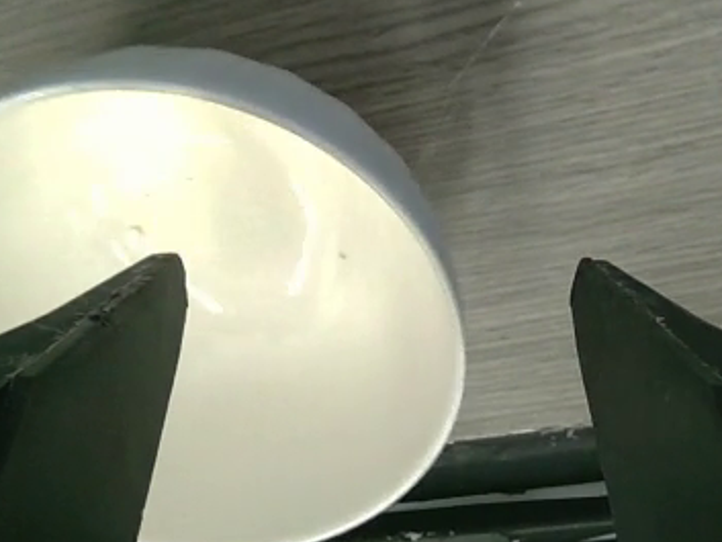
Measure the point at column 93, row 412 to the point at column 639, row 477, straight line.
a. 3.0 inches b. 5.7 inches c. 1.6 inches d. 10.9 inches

a

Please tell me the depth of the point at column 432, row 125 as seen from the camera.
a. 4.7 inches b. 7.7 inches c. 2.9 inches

b

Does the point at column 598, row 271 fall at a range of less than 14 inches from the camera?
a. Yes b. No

a

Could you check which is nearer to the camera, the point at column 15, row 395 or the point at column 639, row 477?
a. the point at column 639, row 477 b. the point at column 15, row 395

b

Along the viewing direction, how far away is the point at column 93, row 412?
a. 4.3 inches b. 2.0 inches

a

